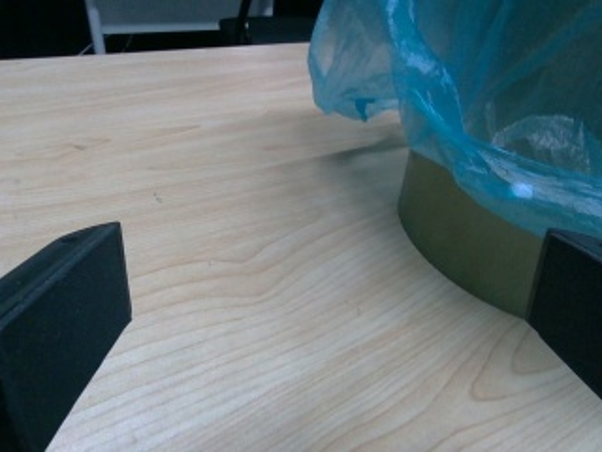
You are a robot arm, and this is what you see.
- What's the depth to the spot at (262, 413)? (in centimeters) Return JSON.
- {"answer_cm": 16.0}
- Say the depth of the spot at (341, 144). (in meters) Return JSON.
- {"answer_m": 0.343}
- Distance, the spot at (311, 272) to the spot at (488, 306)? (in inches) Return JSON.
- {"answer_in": 3.8}
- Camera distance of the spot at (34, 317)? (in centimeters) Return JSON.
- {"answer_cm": 6.0}
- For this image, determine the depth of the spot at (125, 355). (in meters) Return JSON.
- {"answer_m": 0.171}
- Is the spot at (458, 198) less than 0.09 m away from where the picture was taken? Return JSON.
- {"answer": false}
